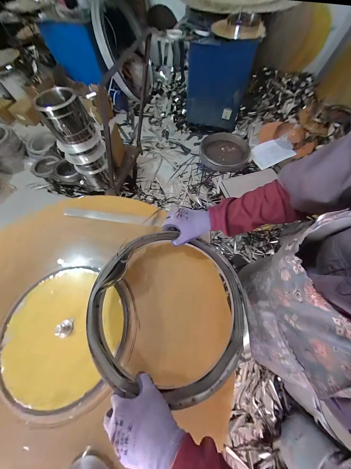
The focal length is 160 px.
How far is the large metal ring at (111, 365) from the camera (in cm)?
36.8
